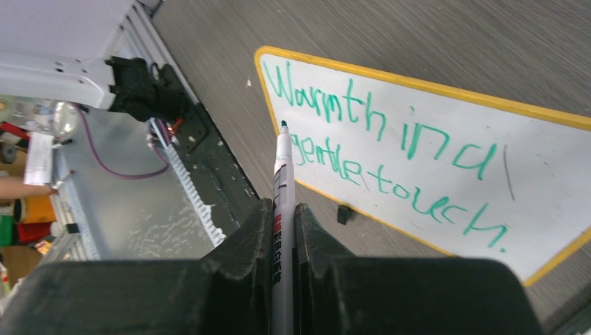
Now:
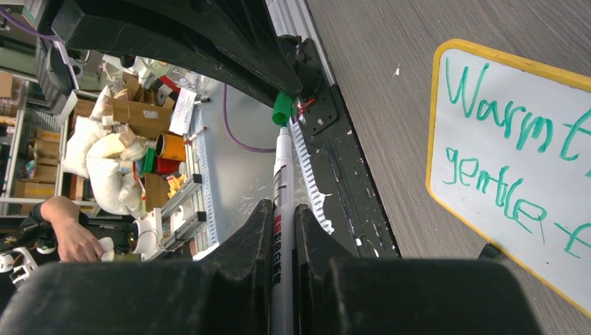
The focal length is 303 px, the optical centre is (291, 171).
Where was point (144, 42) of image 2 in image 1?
moved
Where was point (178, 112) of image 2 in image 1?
[33, 161]
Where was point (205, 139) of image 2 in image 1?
[74, 183]
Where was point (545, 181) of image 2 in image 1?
[350, 142]
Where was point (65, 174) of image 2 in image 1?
out of view
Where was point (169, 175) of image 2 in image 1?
[38, 242]
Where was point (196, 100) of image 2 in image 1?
[55, 143]
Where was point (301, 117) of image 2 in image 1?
[173, 139]
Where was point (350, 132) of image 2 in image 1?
[221, 143]
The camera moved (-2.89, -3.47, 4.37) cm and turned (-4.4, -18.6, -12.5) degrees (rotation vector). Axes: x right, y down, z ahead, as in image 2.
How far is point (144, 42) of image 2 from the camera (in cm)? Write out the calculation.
In image 1: it moved, so can't triangulate
Estimated depth ≈ 13.9 cm
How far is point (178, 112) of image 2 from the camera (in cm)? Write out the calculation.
In image 1: (33, 161)
Lens distortion: small
With the camera's turn undone = (33, 161) rotated by (4.4, 18.6, 12.5) degrees = (176, 105)
Disparity in y = 105 − 112 = -7 px, too small to triangulate
Estimated depth ≈ 100.8 cm
